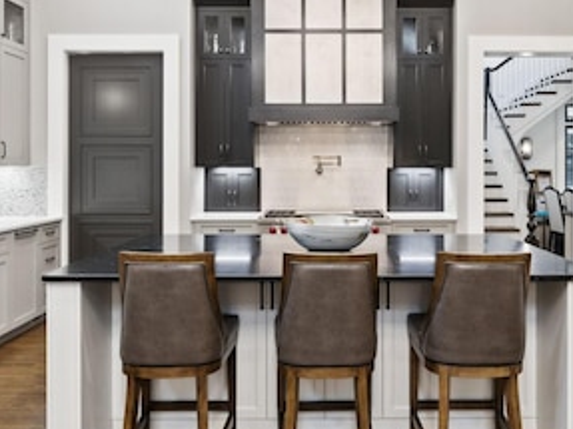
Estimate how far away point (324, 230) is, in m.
3.20
